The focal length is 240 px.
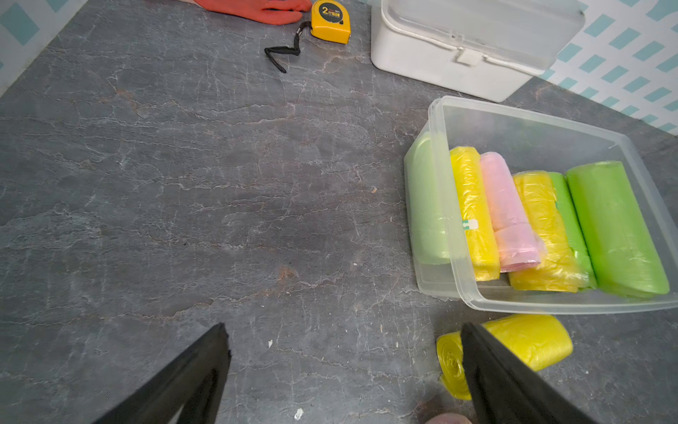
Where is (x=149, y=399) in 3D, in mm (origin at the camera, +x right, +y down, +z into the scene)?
(-52, 49, 63)

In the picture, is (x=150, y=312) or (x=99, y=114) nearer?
(x=150, y=312)

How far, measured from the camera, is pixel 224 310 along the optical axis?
21.6 centimetres

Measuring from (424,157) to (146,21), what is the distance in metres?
0.377

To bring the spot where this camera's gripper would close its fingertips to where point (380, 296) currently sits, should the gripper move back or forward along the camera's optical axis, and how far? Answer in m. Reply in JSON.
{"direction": "forward", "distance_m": 0.160}

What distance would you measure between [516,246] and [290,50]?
0.364 m

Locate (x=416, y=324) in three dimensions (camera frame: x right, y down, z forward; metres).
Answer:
(0.079, 0.119, 0.254)

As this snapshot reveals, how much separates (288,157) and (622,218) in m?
0.386

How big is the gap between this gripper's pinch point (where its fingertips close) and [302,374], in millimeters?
155

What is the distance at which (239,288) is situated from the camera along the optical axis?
225 mm

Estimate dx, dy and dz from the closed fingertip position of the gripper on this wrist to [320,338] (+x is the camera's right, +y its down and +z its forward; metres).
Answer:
(-0.021, 0.069, 0.132)

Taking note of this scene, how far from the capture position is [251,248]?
0.239 m

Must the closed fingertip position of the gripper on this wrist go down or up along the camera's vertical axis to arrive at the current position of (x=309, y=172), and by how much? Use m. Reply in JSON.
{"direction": "up", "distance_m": 0.087}

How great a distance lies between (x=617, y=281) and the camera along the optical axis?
255mm

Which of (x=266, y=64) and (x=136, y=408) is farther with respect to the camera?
(x=266, y=64)

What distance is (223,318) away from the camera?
214mm

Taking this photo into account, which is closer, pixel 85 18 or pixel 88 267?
pixel 88 267

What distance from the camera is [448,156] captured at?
220mm

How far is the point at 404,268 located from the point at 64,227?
1.069 feet

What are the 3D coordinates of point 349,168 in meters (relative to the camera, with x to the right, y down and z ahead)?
(0.009, -0.044, 0.299)

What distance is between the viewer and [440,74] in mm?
367

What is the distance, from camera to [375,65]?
14.43 inches

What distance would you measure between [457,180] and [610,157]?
0.232 m

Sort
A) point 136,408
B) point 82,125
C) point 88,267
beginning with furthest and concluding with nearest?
point 82,125 → point 88,267 → point 136,408

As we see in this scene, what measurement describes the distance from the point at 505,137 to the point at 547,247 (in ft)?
0.430

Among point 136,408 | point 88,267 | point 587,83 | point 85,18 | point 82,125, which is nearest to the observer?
point 136,408

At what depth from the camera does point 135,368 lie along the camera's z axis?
18.8 cm
